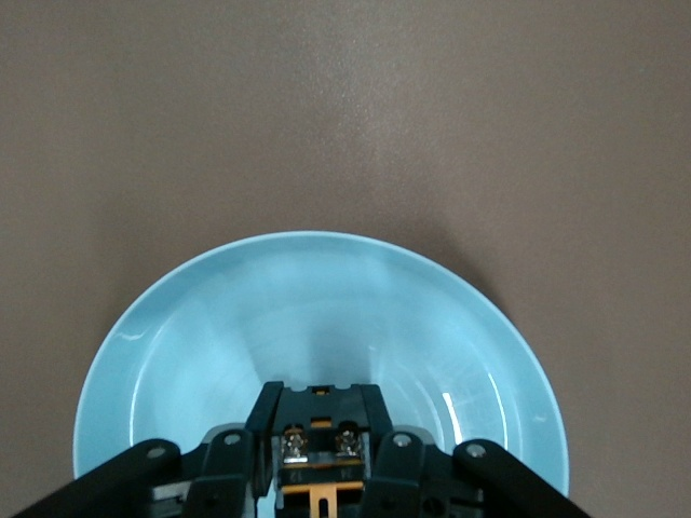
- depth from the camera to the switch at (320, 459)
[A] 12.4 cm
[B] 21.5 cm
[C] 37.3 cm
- [A] 12.4 cm
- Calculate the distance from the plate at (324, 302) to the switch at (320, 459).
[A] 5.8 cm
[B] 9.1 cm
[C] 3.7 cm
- [A] 5.8 cm
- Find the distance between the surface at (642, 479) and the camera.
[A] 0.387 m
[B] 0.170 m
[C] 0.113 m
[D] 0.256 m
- [B] 0.170 m
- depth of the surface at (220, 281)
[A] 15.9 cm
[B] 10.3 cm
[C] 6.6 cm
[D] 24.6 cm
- [A] 15.9 cm
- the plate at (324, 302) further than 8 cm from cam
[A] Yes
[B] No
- [A] Yes
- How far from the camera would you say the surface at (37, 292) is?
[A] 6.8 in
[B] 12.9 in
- [A] 6.8 in
